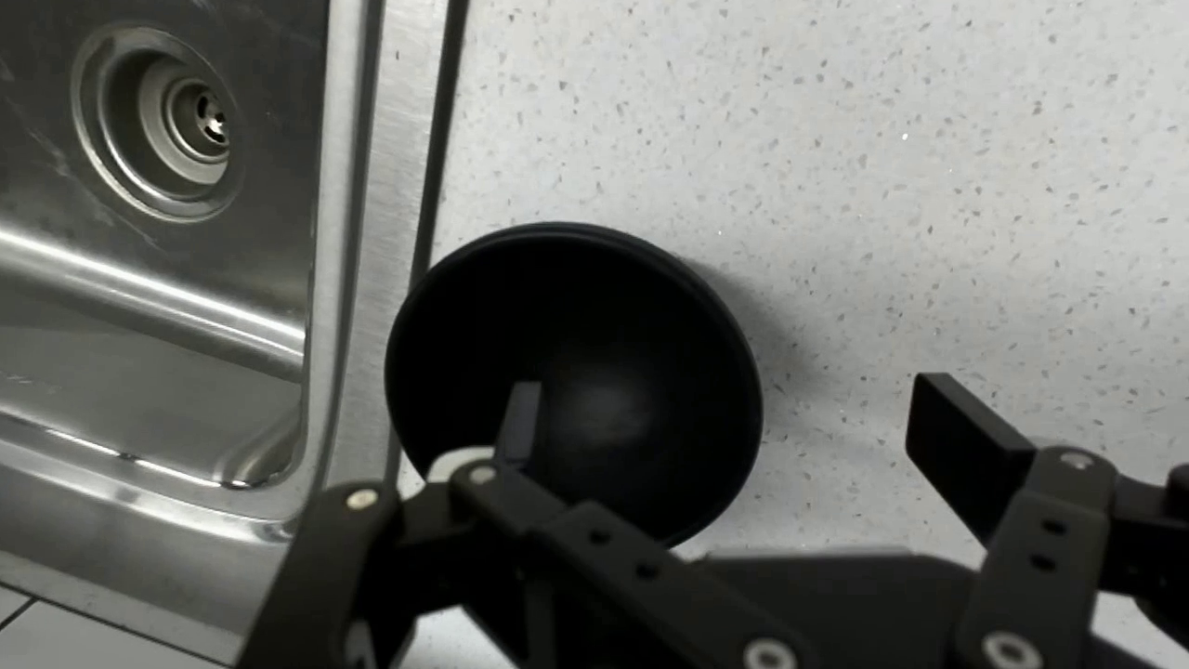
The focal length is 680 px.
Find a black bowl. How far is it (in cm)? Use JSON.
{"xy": [599, 335], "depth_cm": 25.3}
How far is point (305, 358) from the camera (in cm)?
30.0
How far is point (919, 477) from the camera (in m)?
0.281
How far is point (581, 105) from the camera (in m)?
0.246
